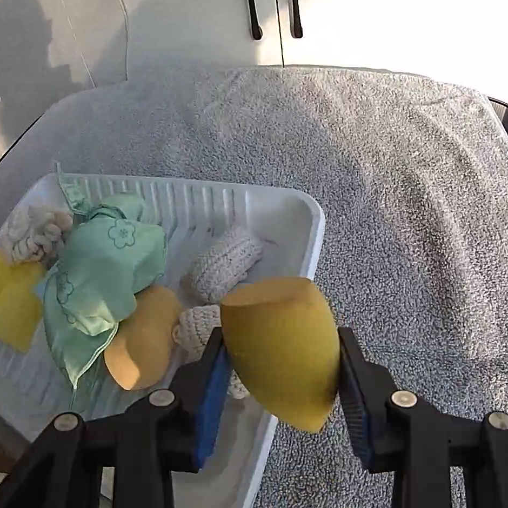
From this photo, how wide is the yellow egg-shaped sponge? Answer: around 3.4 cm
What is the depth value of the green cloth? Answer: around 13.0 cm
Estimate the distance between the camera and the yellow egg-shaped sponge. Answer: around 9.3 cm
